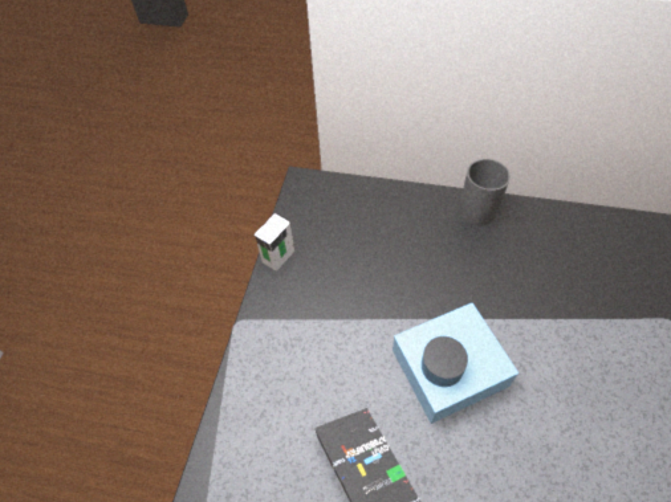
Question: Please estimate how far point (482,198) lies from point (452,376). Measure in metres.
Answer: 0.255 metres

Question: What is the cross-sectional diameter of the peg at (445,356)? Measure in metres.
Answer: 0.048 metres

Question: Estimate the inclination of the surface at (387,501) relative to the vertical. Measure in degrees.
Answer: 62 deg

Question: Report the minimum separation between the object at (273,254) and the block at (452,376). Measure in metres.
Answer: 0.189 metres

